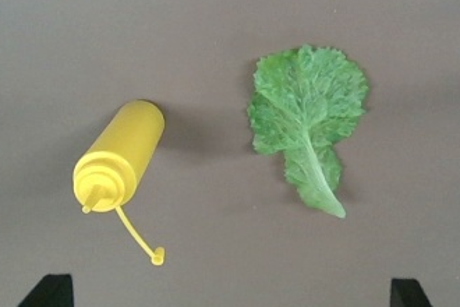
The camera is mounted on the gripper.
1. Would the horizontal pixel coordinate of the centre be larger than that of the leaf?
No.
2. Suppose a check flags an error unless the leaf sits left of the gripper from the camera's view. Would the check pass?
No.
